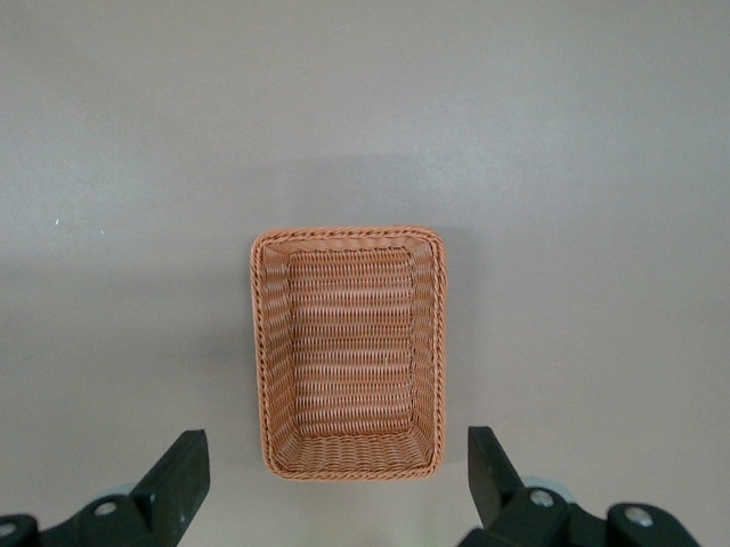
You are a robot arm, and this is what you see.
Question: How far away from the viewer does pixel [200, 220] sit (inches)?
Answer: 24.1 inches

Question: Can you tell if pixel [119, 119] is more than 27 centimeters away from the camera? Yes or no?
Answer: Yes

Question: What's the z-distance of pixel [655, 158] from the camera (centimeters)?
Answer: 57.9 centimeters

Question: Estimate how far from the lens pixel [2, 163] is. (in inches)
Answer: 24.0 inches

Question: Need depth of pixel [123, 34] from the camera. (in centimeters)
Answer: 57.9 centimeters

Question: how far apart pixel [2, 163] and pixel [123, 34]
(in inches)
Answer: 9.8 inches

